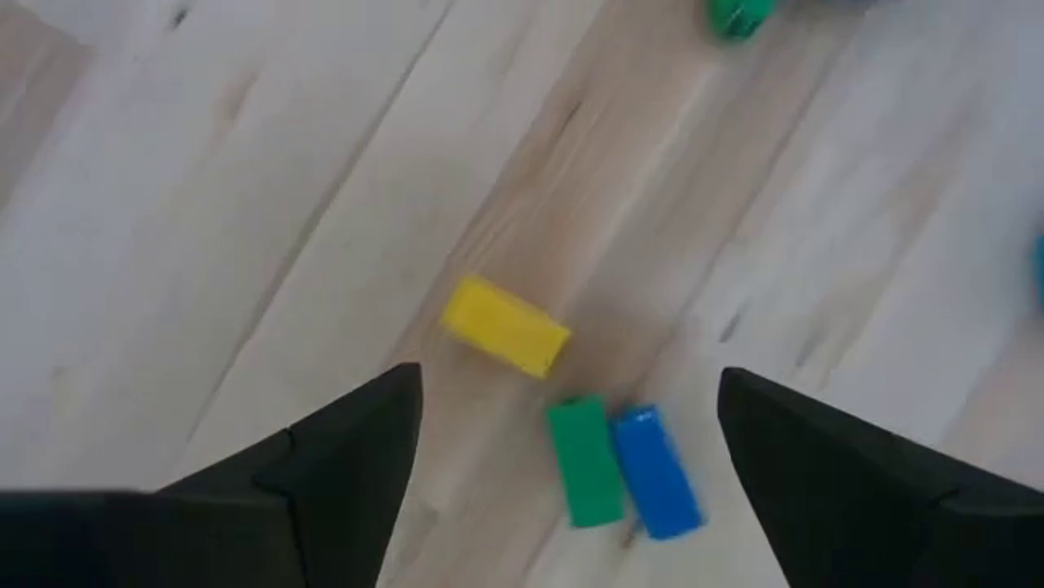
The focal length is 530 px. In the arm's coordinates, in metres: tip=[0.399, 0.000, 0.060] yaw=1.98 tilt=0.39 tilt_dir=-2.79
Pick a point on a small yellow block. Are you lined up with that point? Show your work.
Small yellow block: at (486, 317)
Spot straight below the gripper: (552, 360)
Offset right in the picture ≈ -0.020 m
Offset up in the picture ≈ 0.014 m
Picture right, in the arm's axes = (cos(yaw), sin(yaw)) = (cos(1.98), sin(1.98)) = (-0.398, 0.917)
Picture up, in the arm's axes = (-sin(yaw), cos(yaw)) = (-0.917, -0.398)
Move = offset right × picture right + offset up × picture up = -0.020 × (-0.398, 0.917) + 0.014 × (-0.917, -0.398) = (-0.005, -0.024) m
Goal = tip + move = (0.399, 0.000) + (-0.005, -0.024) = (0.394, -0.024) m
Distance to move = √((-0.005)² + (-0.024)²) = 0.025 m
Lined up (within 0.02 m)? 0.025 ≥ 0.02, so no
